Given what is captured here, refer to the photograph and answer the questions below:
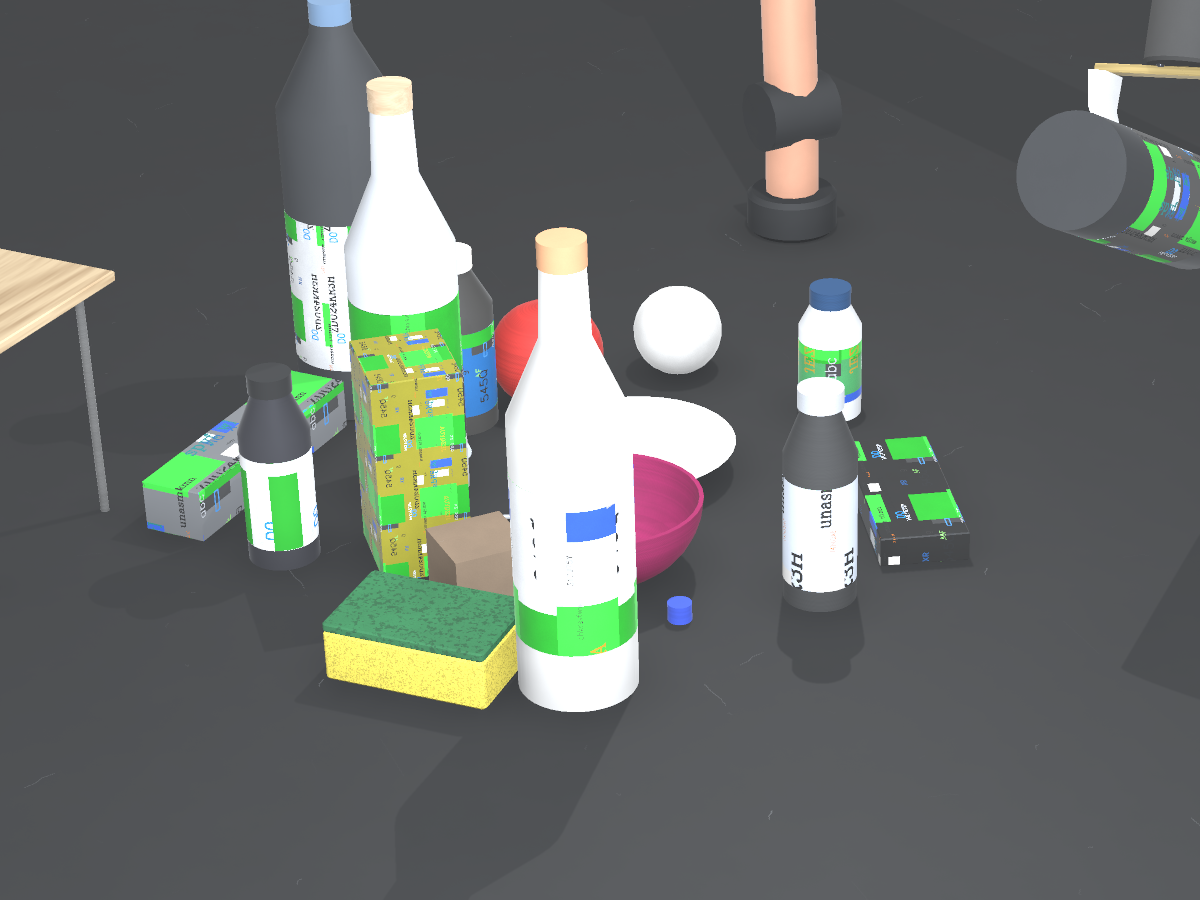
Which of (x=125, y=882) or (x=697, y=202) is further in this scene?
(x=697, y=202)

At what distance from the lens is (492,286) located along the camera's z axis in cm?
235.4

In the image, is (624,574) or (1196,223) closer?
(624,574)

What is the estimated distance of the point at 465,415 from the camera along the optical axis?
202.6 cm

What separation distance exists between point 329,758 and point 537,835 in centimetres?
15.3

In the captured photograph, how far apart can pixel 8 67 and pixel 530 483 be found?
4.330ft

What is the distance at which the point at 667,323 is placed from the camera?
2.159 metres

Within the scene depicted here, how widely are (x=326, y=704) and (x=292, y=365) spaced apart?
49.2 centimetres

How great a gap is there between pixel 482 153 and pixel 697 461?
64.4 cm

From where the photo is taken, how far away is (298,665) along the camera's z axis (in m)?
1.843

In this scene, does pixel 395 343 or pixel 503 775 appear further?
pixel 395 343

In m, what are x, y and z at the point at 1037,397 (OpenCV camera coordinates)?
(0.324, -0.039, 2.147)

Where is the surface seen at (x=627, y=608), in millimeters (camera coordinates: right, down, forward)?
(17, 97, 1771)

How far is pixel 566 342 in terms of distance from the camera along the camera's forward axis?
66.64 inches

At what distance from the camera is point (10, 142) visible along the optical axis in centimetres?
267.4

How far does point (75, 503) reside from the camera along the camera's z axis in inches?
80.54

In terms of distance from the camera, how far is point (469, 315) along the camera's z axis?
207.8 cm
